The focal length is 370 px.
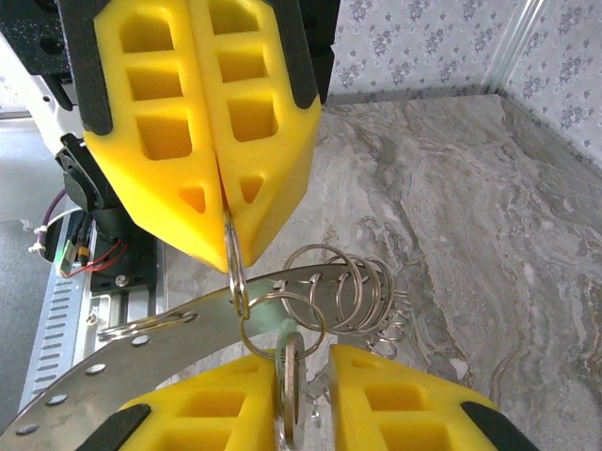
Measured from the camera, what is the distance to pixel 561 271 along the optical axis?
47.9 centimetres

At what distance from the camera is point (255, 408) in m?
0.064

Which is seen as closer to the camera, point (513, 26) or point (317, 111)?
point (317, 111)

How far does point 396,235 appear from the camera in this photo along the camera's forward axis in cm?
50.2

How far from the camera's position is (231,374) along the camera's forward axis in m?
0.076

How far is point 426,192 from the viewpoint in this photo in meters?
0.566

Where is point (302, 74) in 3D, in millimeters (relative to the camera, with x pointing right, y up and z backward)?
(0, 34, -83)

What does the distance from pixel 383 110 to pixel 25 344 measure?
662mm

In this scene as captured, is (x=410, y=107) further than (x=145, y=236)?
Yes

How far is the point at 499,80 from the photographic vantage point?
2.716ft

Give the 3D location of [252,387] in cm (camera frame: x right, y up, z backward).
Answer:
(-1.0, -3.1, -7.1)

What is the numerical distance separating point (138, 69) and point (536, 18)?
35.43 inches

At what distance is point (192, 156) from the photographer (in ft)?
0.249

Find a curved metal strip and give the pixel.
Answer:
(170, 339)

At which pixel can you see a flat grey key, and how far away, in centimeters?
(290,377), 7.6 centimeters

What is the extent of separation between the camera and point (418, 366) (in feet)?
1.243

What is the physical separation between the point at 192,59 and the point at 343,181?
0.499 metres

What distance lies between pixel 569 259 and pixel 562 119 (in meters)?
0.362

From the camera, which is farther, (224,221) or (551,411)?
(551,411)
